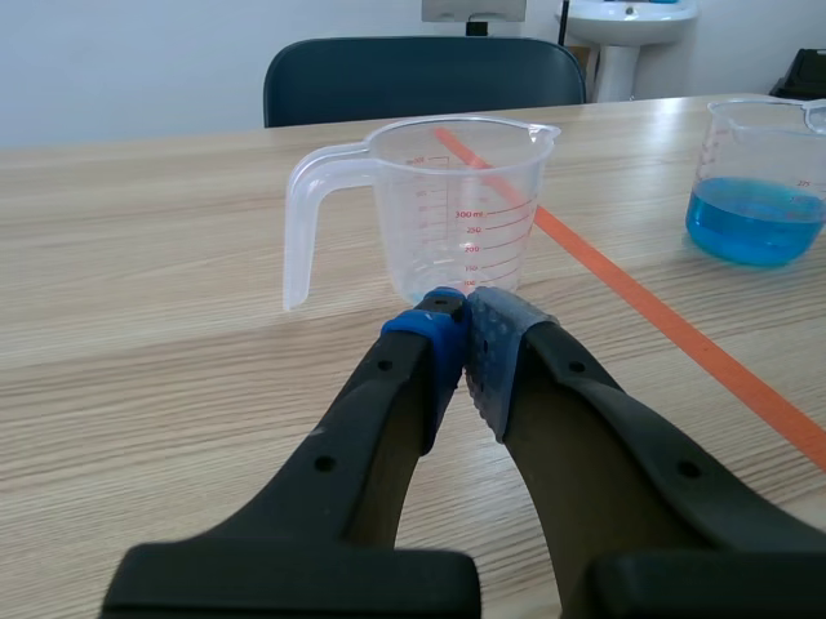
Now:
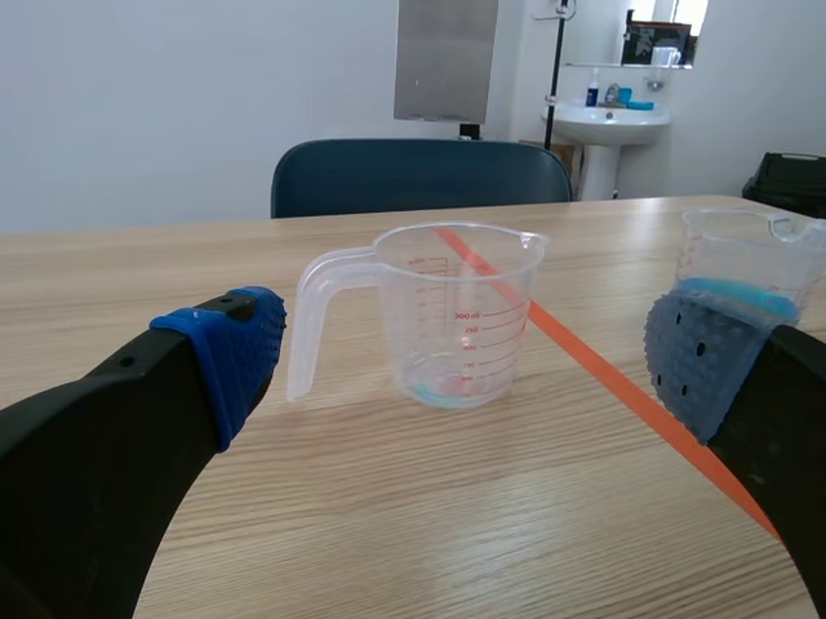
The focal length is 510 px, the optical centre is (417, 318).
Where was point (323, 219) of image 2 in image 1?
[319, 127]
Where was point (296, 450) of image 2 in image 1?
[293, 360]
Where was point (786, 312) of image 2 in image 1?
[813, 213]
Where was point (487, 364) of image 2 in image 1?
[490, 268]
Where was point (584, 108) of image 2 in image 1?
[602, 4]
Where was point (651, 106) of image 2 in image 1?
[675, 1]
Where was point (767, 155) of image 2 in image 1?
[801, 51]
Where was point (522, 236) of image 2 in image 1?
[530, 128]
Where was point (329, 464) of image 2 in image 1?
[327, 373]
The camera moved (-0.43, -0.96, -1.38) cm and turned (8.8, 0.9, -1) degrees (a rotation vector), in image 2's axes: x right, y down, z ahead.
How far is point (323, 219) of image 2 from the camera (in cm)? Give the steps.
In image 1: (319, 127)
Lens distortion: small
Without the rotation = (319, 127) rotated by (-8.8, -0.9, 1) degrees = (318, 210)
Shift in y = 210 - 219 = -9 px, too small to triangulate
Estimated depth: about 62.4 cm
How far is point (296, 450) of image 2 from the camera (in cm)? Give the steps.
In image 1: (293, 360)
Lens distortion: small
Without the rotation = (293, 360) rotated by (-8.8, -0.9, 1) degrees = (280, 439)
Shift in x = 280 - 296 = -16 px
Pixels from centre = 280 - 417 = -137 px
Depth = (focal length * move right - pixels from centre * move ahead) / shift = (510 * (-0.43) - (-137) * (-1.38)) / (-16) = (-219.3 - 189.06) / (-16) = -408.36 / (-16) = 25.5 cm
